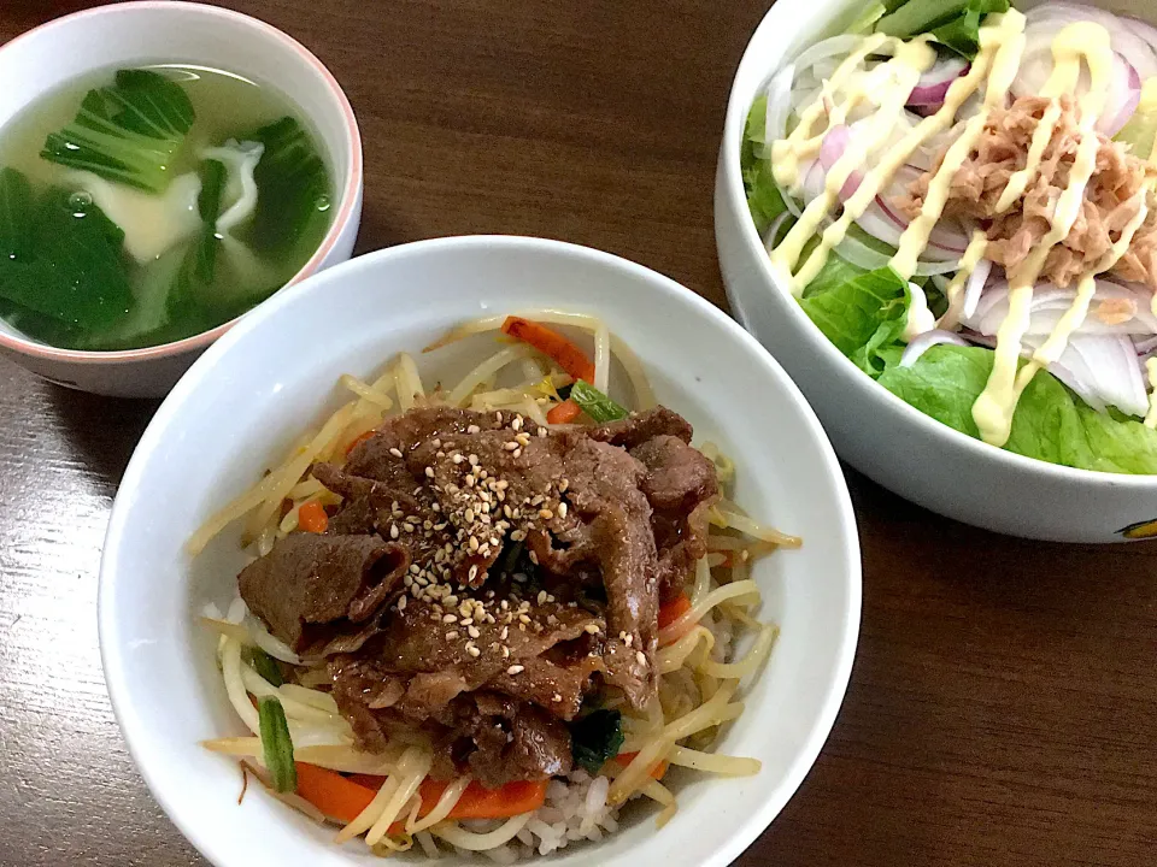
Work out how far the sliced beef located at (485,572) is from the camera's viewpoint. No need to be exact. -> 31 centimeters
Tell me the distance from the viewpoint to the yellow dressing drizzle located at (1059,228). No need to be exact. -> 36 centimeters
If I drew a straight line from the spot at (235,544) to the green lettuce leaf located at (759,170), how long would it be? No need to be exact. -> 18 centimeters
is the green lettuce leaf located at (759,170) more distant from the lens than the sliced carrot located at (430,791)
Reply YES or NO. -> YES
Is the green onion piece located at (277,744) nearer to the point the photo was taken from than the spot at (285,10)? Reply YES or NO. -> YES
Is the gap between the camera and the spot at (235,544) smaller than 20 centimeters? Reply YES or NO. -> NO
